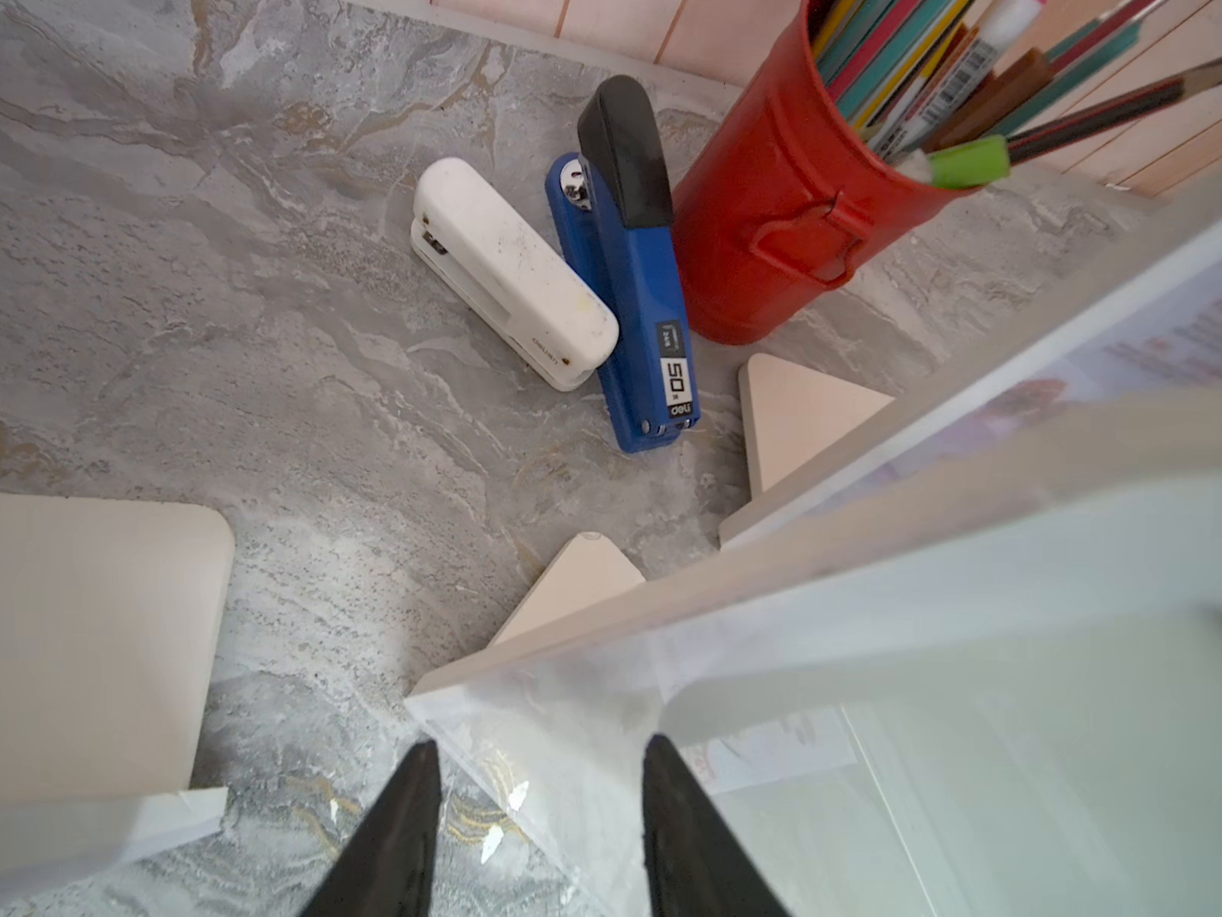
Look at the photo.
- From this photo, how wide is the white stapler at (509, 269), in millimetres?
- 43mm
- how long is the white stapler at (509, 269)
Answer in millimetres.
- 101mm
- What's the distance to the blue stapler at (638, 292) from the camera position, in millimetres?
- 219mm
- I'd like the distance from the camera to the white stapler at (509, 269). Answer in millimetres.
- 212mm
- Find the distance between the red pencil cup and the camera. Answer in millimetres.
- 203mm
